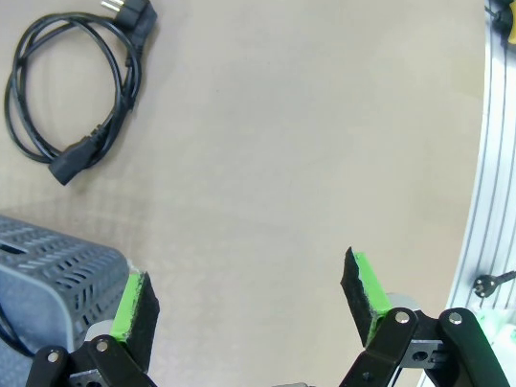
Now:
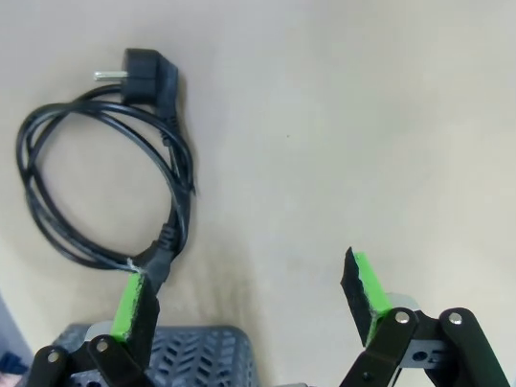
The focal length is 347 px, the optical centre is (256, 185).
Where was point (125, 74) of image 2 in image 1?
[122, 3]
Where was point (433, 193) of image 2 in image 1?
[326, 176]
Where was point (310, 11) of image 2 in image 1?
[265, 8]
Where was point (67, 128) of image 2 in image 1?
[65, 39]
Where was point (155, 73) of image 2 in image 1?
[141, 10]
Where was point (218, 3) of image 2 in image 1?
out of view
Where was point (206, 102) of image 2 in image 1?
[168, 48]
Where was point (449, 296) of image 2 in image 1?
[328, 292]
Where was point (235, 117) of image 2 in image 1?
[184, 65]
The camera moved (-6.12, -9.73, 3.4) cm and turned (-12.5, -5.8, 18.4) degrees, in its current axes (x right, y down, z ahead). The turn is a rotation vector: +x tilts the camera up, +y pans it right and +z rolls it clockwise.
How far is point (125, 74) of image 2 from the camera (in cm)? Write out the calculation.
Same point in image 1: (122, 3)
Lens distortion: too large to triangulate
Estimated depth: about 19.7 cm
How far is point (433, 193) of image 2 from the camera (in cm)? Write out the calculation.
Same point in image 1: (326, 176)
Lens distortion: too large to triangulate
Estimated depth: about 23.9 cm
